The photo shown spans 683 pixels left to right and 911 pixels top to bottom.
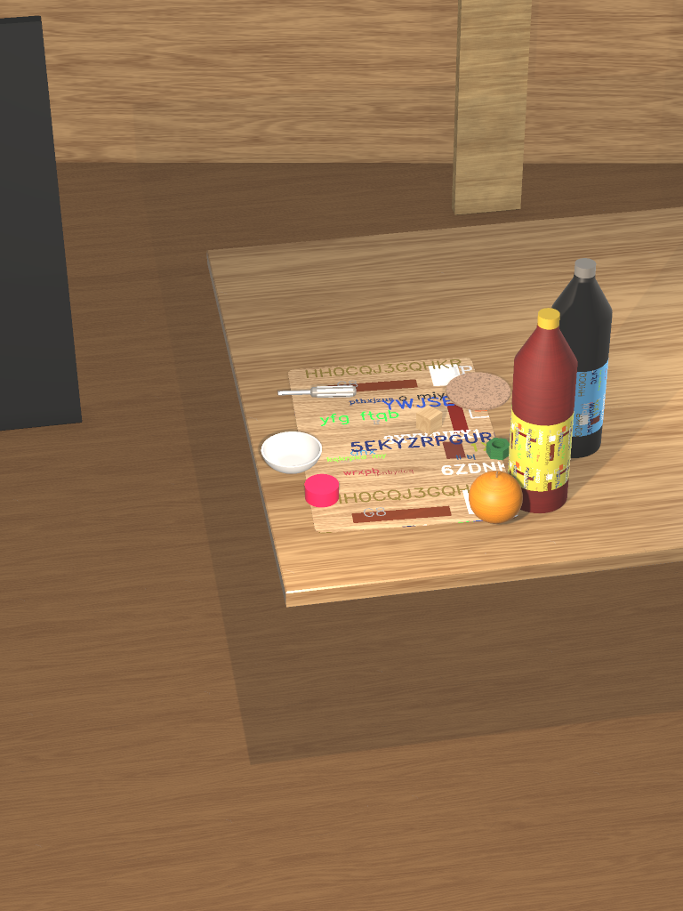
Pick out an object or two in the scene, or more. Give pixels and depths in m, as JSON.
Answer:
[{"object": "screwdriver", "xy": [324, 391], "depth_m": 3.090}, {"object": "coaster", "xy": [478, 391], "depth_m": 3.104}]

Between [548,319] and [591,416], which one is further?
[591,416]

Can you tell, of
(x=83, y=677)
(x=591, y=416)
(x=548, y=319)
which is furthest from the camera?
(x=83, y=677)

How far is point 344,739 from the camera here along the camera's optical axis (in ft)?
12.386

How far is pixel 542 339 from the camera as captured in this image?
8.912 feet

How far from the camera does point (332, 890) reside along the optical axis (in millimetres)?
3475

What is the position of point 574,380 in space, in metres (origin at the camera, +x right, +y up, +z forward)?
(0.324, 0.104, 2.755)

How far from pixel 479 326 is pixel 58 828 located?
3.943ft

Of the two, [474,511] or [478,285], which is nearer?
[474,511]

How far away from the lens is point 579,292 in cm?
282.7

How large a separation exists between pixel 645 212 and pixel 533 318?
1.389ft

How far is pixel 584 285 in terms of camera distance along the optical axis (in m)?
2.824

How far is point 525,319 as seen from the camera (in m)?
3.282

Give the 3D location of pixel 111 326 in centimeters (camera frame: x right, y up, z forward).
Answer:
(-57.4, 32.3, 495.8)

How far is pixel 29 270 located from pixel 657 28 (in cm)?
200.3

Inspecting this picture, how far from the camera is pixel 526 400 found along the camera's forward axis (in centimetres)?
275.6

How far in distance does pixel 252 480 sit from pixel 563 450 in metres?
1.709

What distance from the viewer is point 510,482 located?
280.9cm
